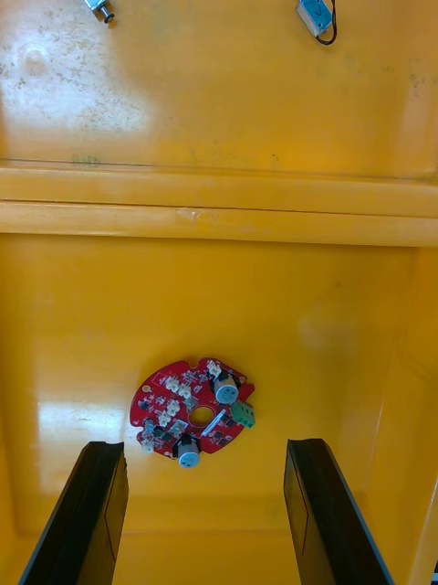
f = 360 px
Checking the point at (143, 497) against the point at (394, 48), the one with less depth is the point at (394, 48).
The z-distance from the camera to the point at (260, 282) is 0.251 m.
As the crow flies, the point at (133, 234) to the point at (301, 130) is 0.129 m.
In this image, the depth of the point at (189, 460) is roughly 0.264 m.
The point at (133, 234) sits 0.175 m from the camera.
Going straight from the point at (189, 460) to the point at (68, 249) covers 0.174 m.
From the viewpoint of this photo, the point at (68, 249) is 0.239 m away.
